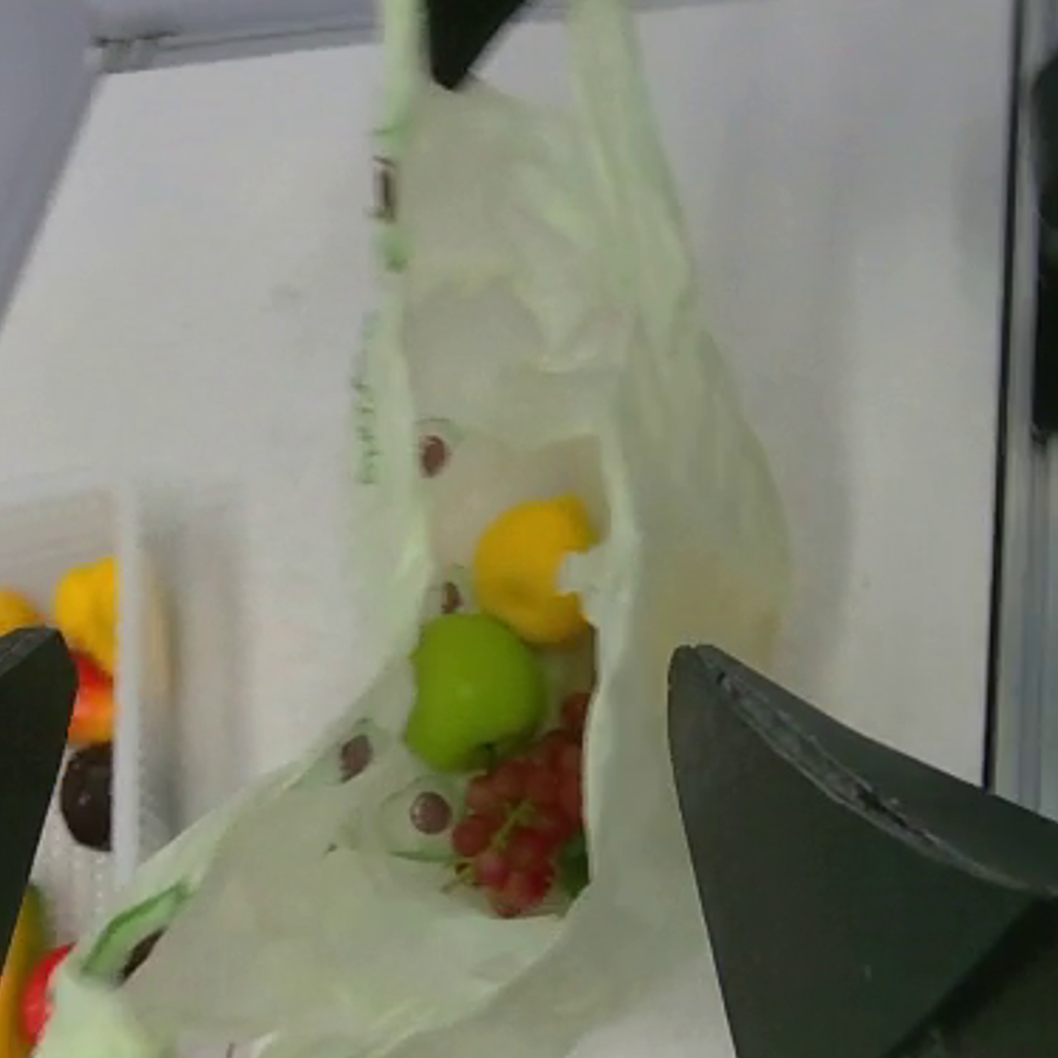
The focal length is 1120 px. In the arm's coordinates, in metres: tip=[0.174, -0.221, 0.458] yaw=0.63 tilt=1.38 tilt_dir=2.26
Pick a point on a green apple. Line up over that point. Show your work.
Green apple: pixel (473, 686)
Spot straight below the gripper: (604, 906)
Gap right in the image ≈ -0.083 m
Gap up in the image ≈ 0.137 m
Image right, in the arm's axes = (cos(yaw), sin(yaw)) = (cos(0.63), sin(0.63)) = (0.808, 0.589)
Image up, in the arm's axes = (-sin(yaw), cos(yaw)) = (-0.589, 0.808)
Move = gap right × image right + gap up × image up = -0.083 × (0.808, 0.589) + 0.137 × (-0.589, 0.808) = (-0.148, 0.062) m
Goal = tip + move = (0.174, -0.221) + (-0.148, 0.062) = (0.026, -0.159) m
Length of the move = √((-0.148)² + 0.062²) = 0.160 m
Lined up before moving (within 0.02 m)? 0.160 ≥ 0.02, so no
